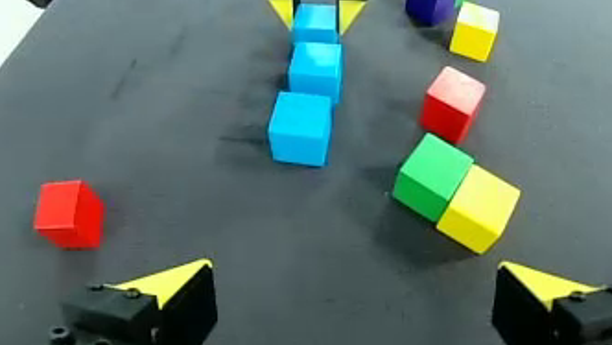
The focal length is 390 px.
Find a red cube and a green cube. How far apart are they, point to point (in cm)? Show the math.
Red cube: pixel (456, 95), depth: about 22.7 cm
Green cube: pixel (432, 174), depth: about 19.4 cm
Gap across the image: about 4.8 cm
Depth gap = 22.7 - 19.4 = 3.3 cm
Straight-line distance = sqrt(gap across the image^2 + depth gap^2) = sqrt(4.8^2 + 3.3^2) = 5.8 cm
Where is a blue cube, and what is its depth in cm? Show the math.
Position in the image: (301, 122)
Opposite edges: (295, 164), (304, 94)
Size in pixels = sqrt((304 - 295)^2 + (164 - 94)^2) = 71 px
Actual size: about 4.0 cm
Distance from the camera = focal length * actual size / size in pixels = 390 * 4.0 / 71 = 22.0 cm
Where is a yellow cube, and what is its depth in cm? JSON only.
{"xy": [480, 209], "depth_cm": 18.3}
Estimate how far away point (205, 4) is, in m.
0.32
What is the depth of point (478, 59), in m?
0.29
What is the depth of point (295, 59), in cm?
23.8
